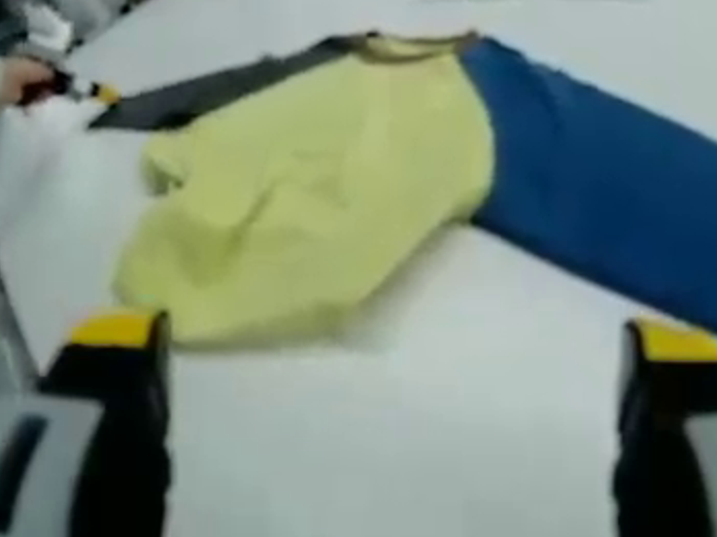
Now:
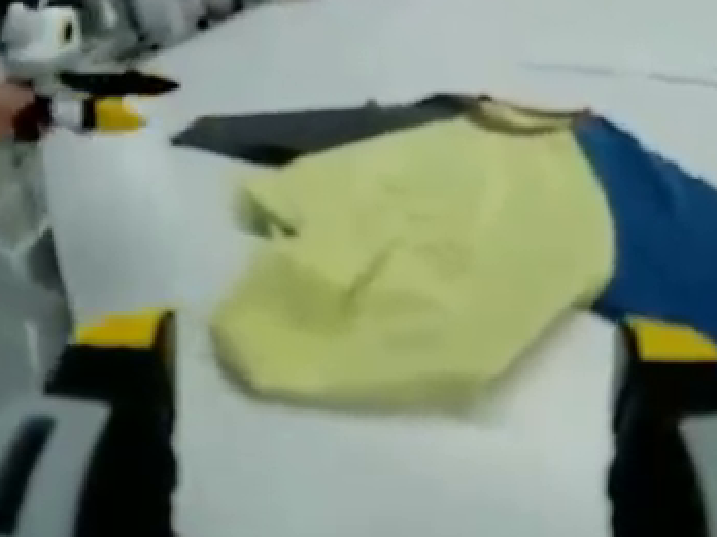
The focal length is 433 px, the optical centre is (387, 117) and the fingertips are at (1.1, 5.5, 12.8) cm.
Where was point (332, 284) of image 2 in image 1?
[216, 229]
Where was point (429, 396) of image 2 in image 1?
[305, 324]
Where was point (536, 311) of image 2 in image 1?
[411, 230]
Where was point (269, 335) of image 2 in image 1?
[165, 286]
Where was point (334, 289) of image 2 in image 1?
[219, 233]
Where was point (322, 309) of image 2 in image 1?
[210, 255]
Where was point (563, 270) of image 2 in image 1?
[440, 187]
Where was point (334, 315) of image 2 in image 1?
[221, 259]
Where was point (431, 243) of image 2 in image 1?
[314, 178]
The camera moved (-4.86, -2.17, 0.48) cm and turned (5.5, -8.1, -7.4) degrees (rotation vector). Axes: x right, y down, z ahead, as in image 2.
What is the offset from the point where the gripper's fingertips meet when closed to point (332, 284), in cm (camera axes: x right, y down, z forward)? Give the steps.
In image 1: (216, 229)
Lens distortion: too large to triangulate
Depth ≈ 25.0 cm
Right of the camera ≈ -3.4 cm
Down from the camera ≈ 10.3 cm
From the fingertips = (right, down, depth) - fingertips = (-3.4, 10.3, 25.0) - (1.1, 5.5, 12.8) = (-4.5, 4.8, 12.2) cm
Is that point where the fingertips would close? no
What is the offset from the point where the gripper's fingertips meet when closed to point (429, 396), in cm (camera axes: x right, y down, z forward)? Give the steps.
In image 1: (305, 324)
Lens distortion: too large to triangulate
Depth ≈ 18.4 cm
Right of the camera ≈ 2.1 cm
Down from the camera ≈ 14.0 cm
From the fingertips = (right, down, depth) - fingertips = (2.1, 14.0, 18.4) - (1.1, 5.5, 12.8) = (1.0, 8.5, 5.6) cm
Is that point where the fingertips would close? no
